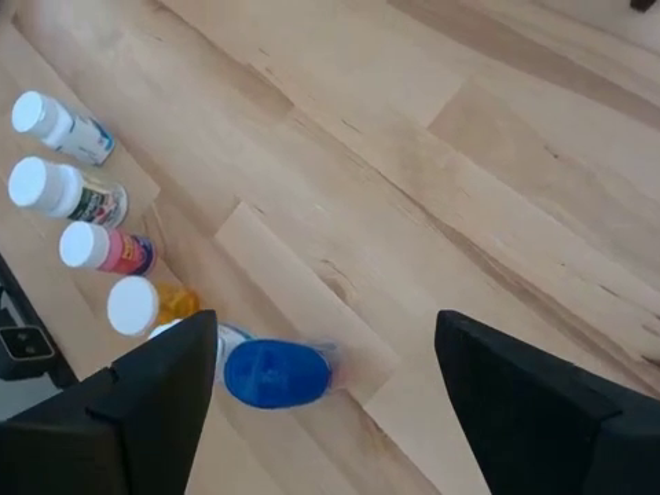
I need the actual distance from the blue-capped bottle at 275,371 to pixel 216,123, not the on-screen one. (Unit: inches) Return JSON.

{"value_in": 9.9}

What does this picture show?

Two dark gripper fingers are seen over a light wooden surface, with a row of bottles, most with white caps and one with a blue cap, on the left.

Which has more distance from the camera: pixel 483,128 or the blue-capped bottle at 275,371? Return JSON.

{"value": "pixel 483,128"}

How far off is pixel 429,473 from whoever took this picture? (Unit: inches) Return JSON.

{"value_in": 12.1}

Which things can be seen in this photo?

Several white-capped bottles, a blue-capped container, dark gripper fingers, a wooden surface and part of a black device are in view.

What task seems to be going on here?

The gripper seems to be picking up or arranging bottles on a wooden surface.

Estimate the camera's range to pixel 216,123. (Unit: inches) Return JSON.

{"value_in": 16.1}

